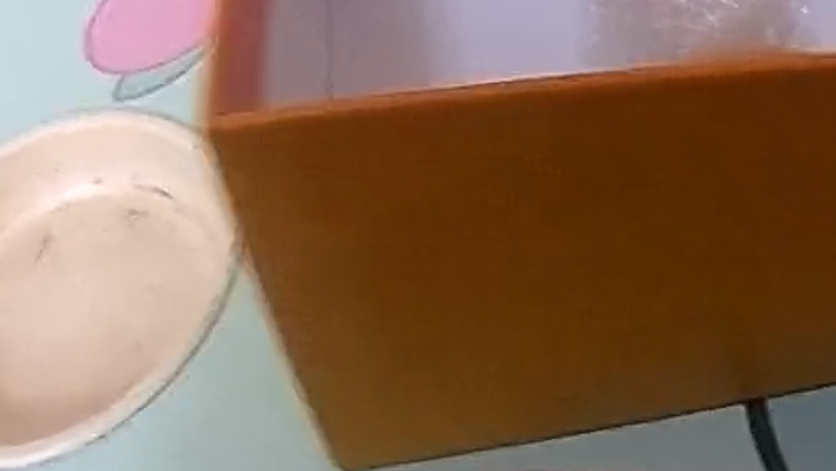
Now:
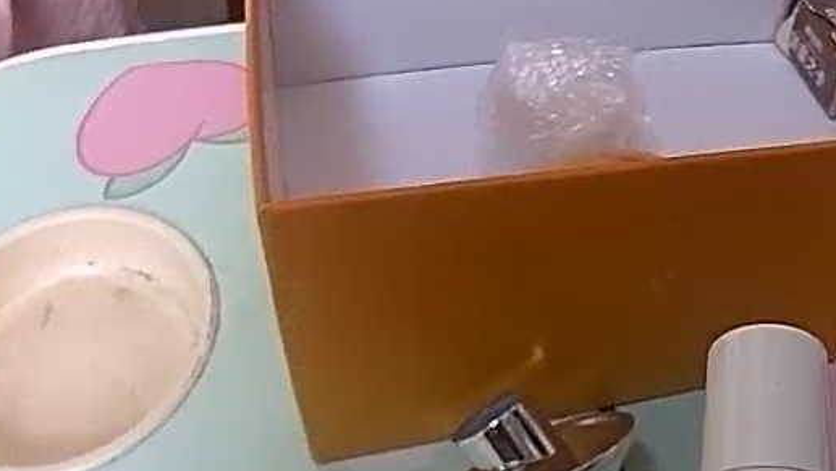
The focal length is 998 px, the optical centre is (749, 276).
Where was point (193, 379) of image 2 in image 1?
[208, 328]
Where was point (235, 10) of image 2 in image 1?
out of view
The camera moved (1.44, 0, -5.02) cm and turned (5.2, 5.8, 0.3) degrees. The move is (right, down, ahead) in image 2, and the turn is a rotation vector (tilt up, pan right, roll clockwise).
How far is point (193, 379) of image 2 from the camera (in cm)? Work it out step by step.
In image 1: (208, 328)
Lens distortion: too large to triangulate
Depth ≈ 18.2 cm
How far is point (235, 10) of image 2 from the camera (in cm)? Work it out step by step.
In image 1: out of view, so can't triangulate
Depth ≈ 85.6 cm
